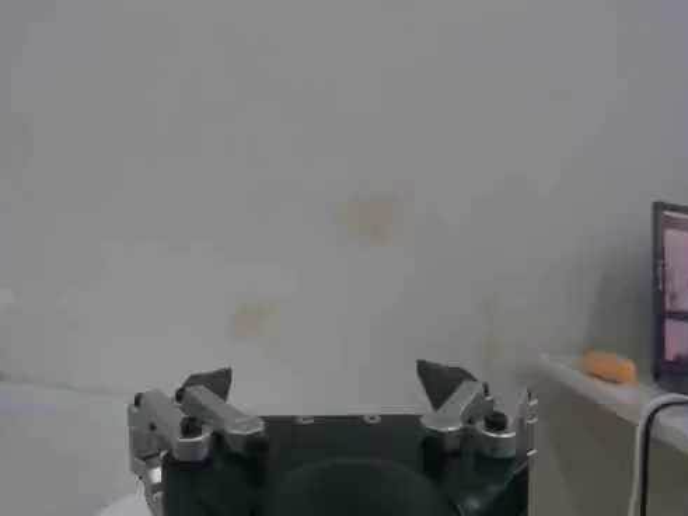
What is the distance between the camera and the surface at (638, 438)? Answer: Approximately 44.9 cm.
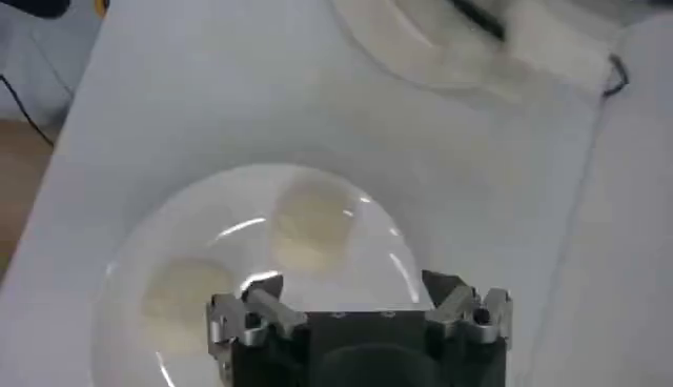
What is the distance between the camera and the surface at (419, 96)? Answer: Approximately 38.8 cm.
